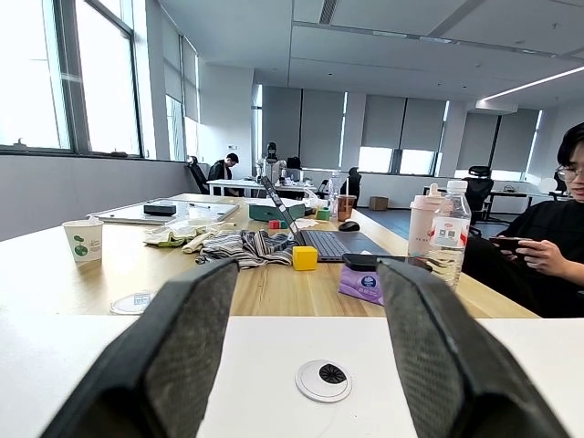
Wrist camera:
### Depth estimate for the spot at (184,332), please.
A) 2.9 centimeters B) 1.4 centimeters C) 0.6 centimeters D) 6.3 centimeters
D) 6.3 centimeters

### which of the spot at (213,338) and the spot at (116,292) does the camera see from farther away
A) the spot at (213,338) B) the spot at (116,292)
B) the spot at (116,292)

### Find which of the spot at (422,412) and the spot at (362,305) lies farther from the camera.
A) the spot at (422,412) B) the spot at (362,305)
B) the spot at (362,305)

